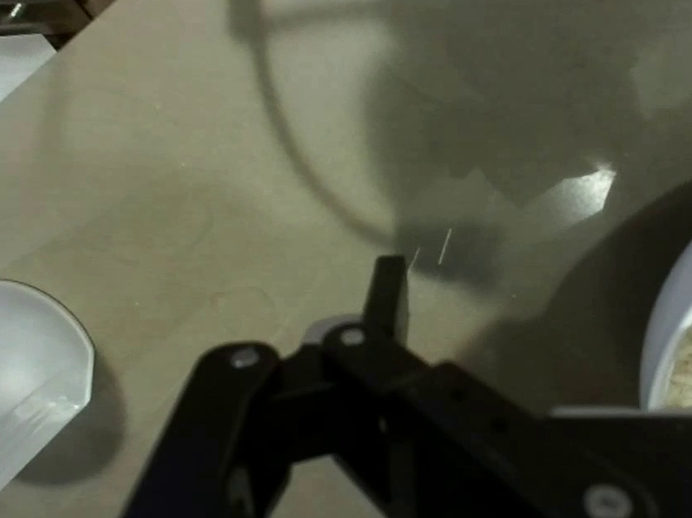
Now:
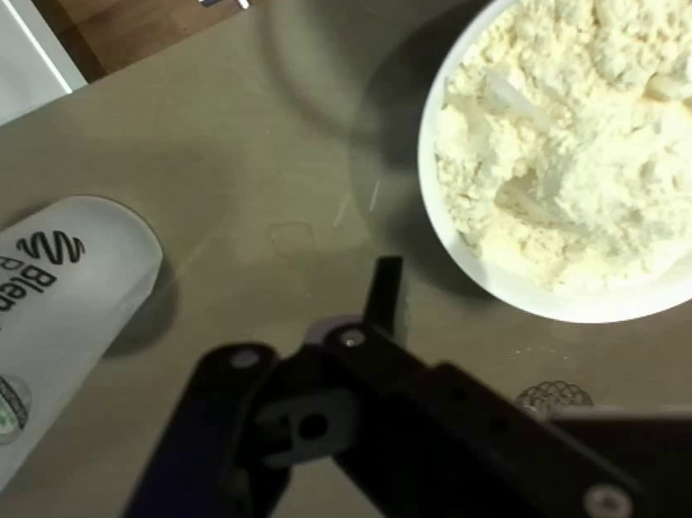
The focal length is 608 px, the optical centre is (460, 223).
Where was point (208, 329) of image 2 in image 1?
hidden
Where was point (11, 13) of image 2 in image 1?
hidden
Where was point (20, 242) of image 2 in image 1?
out of view
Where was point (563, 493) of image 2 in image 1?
on the gripper
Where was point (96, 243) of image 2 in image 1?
out of view
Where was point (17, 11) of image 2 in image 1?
hidden
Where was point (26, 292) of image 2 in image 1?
out of view
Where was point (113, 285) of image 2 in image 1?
out of view
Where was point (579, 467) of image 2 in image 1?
on the gripper
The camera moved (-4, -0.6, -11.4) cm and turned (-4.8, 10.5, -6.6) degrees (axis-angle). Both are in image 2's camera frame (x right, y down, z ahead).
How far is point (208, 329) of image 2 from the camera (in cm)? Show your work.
Match in image 1: hidden, so can't triangulate
Estimated depth ≈ 37.1 cm
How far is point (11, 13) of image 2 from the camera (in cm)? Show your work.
Match in image 1: hidden, so can't triangulate
Estimated depth ≈ 102.1 cm
